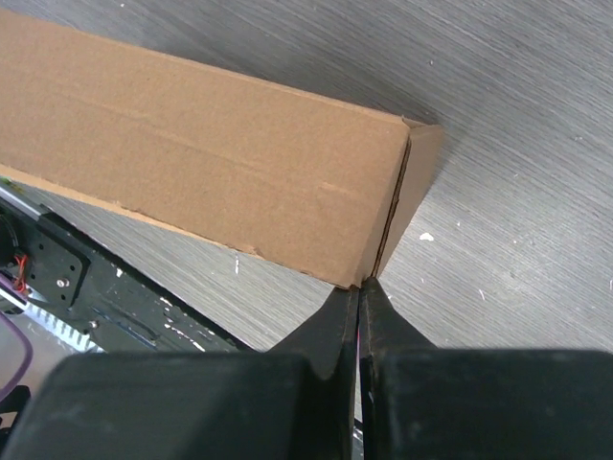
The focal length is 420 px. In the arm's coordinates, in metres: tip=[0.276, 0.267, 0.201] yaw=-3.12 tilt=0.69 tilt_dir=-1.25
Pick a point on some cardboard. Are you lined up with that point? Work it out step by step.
Cardboard: at (279, 172)
Going straight down, the gripper lands at: (416, 206)
Offset right in the picture ≈ -0.023 m
Offset up in the picture ≈ 0.041 m
Picture right, in the arm's axes = (cos(yaw), sin(yaw)) = (cos(-3.12), sin(-3.12)) = (-1.000, -0.022)
Picture up, in the arm's axes = (-sin(yaw), cos(yaw)) = (0.022, -1.000)
Move = offset right × picture right + offset up × picture up = -0.023 × (-1.000, -0.022) + 0.041 × (0.022, -1.000) = (0.024, -0.040) m
New position = tip + move = (0.276, 0.267) + (0.024, -0.040) = (0.300, 0.227) m
Distance to move = √(0.024² + (-0.040)²) = 0.047 m
Lined up (within 0.02 m)? 0.047 ≥ 0.02, so no
